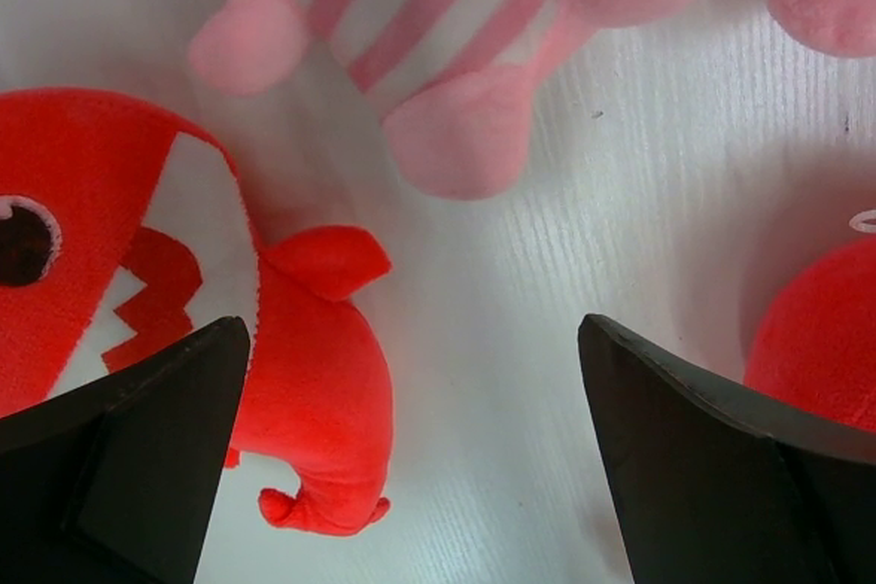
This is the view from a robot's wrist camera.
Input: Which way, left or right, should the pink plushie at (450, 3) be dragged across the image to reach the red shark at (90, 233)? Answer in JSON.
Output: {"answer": "left"}
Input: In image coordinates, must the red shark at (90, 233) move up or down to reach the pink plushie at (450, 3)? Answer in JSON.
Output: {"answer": "up"}
